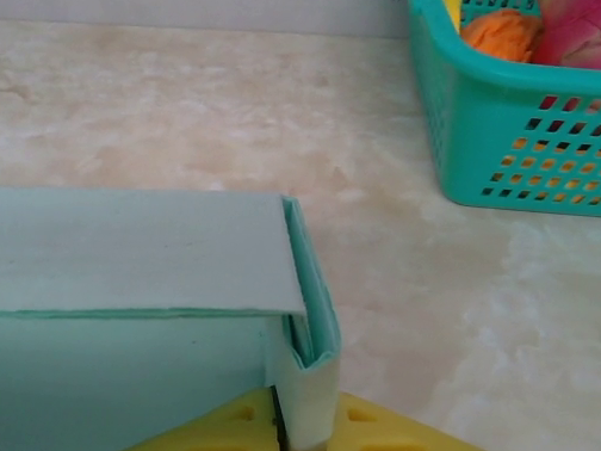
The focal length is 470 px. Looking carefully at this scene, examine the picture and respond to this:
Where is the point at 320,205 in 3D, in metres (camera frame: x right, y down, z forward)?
(0.012, -0.011, 0.276)

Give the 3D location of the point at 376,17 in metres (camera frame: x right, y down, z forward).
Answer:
(0.067, -0.185, 0.420)

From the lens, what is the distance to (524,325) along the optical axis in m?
0.227

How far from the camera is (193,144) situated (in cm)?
30.8

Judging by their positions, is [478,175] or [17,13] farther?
[17,13]

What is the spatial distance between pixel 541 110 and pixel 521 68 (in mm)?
32

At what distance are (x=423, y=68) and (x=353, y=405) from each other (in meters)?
0.297

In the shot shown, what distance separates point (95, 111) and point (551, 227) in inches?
12.03

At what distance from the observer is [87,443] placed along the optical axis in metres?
0.121

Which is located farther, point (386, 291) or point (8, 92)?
point (8, 92)

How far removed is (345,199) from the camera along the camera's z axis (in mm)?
281

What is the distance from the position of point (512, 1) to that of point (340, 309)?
313 millimetres

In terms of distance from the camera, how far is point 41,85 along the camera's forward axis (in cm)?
34.5

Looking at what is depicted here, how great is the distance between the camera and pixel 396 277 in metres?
0.243

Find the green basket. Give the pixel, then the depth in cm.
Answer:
(552, 152), 23.2 cm

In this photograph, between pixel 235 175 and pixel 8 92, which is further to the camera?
pixel 8 92

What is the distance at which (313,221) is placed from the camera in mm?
267

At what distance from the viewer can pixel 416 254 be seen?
10.02 inches
